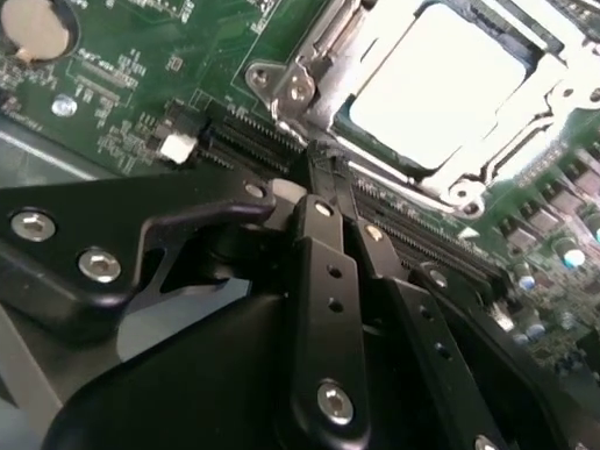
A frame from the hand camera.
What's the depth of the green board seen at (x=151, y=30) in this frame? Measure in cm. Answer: roughly 13.9 cm
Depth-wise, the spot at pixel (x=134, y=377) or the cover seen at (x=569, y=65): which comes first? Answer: the spot at pixel (x=134, y=377)
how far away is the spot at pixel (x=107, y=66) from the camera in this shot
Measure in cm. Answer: roughly 14.7 cm
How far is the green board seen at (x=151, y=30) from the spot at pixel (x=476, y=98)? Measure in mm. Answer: roughly 103 mm
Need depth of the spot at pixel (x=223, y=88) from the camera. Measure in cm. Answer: roughly 15.1 cm
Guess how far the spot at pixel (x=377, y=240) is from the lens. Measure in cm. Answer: roughly 12.4 cm
